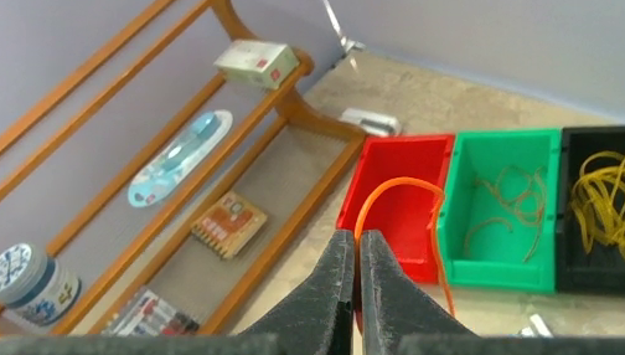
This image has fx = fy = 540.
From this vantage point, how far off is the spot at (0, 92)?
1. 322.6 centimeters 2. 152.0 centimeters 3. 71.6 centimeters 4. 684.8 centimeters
3. 71.6 centimeters
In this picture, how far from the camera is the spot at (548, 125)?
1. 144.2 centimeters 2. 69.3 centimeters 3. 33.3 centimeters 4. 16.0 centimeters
2. 69.3 centimeters
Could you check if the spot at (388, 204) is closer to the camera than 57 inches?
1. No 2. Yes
2. Yes
